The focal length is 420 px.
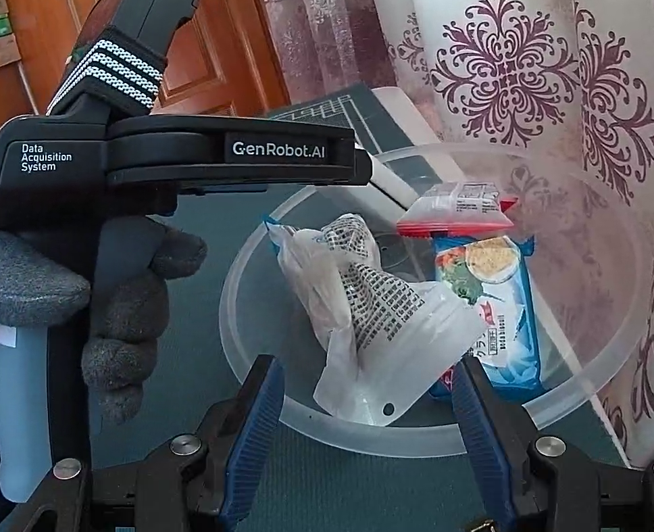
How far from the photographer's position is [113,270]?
0.402 feet

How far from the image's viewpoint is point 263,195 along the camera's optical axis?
14.95 inches

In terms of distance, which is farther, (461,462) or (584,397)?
(461,462)

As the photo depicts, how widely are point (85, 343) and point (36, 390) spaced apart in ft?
0.083

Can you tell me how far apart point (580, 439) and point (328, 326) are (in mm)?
116

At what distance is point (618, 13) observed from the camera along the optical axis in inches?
4.99

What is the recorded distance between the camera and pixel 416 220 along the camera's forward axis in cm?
23.0

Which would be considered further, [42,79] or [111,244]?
[42,79]

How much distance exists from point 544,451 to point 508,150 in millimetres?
236

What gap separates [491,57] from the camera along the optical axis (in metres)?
0.264

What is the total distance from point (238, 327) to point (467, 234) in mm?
129

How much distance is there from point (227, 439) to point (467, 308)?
0.106 metres

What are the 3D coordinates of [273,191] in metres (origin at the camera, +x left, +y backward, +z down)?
(0.050, -0.380, -0.068)

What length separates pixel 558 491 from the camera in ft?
0.191

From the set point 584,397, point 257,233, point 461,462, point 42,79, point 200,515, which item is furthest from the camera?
point 42,79

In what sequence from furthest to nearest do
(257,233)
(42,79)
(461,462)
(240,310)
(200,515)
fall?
1. (42,79)
2. (257,233)
3. (240,310)
4. (461,462)
5. (200,515)

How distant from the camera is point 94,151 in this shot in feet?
0.321

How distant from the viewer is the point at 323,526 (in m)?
0.143

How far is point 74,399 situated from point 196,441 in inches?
2.94

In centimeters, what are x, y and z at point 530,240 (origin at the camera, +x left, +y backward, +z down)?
(-10.1, -18.9, -1.2)

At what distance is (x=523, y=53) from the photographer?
10.56 inches

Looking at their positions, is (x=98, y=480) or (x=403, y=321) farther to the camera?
(x=403, y=321)

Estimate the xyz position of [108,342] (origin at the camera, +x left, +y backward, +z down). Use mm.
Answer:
(75, -126, 26)
